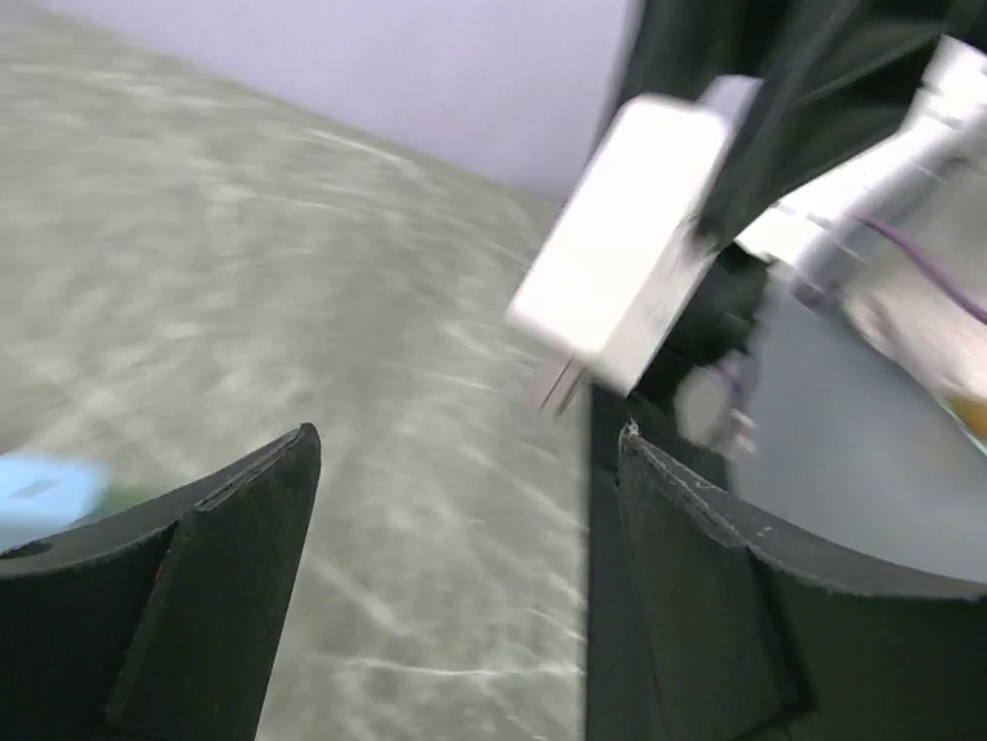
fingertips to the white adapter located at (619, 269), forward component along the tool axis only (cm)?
1.9 cm
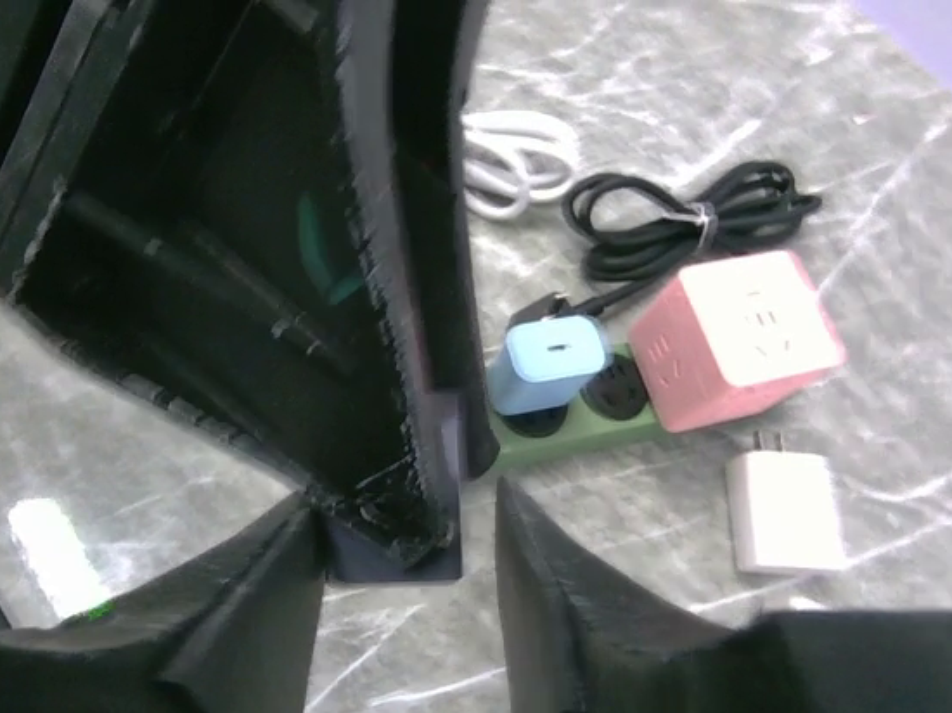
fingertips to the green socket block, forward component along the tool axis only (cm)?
12.4 cm
